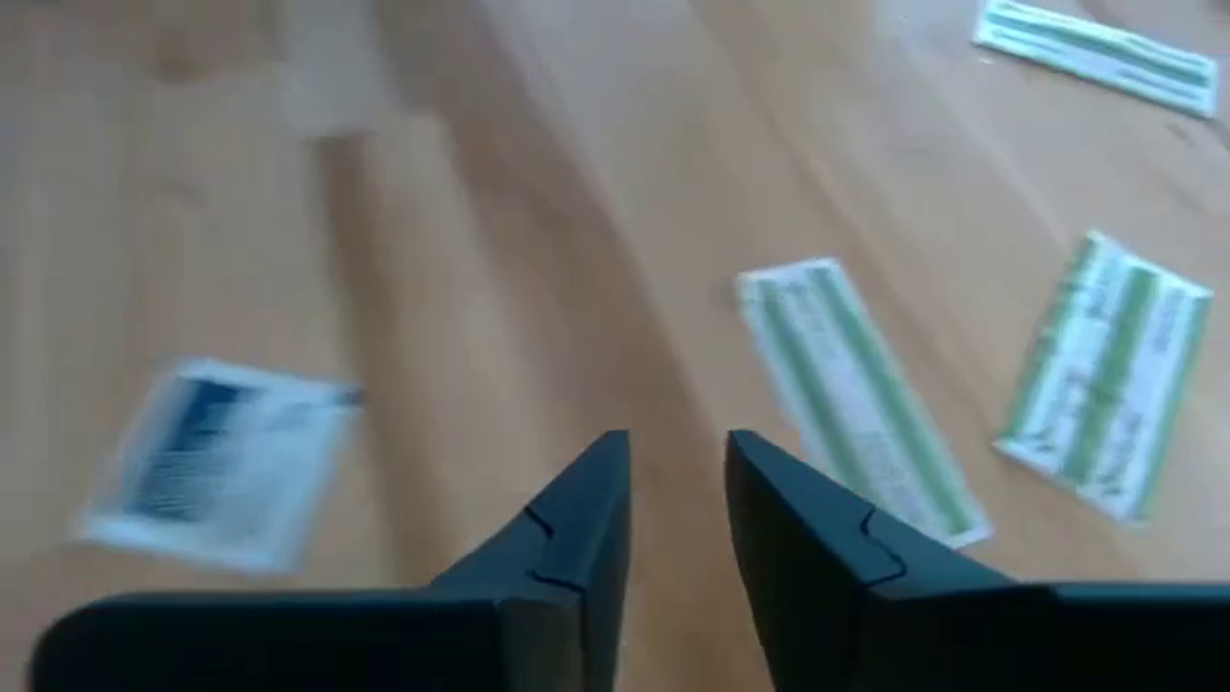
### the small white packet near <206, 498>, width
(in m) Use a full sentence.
To fit around the small white packet near <206, 498>, the fingers should spread 0.06 m.

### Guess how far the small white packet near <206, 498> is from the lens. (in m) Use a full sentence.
The small white packet near <206, 498> has a depth from the camera of 0.15 m.

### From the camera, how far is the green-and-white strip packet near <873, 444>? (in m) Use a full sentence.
The photo places the green-and-white strip packet near <873, 444> at a depth of 0.17 m.

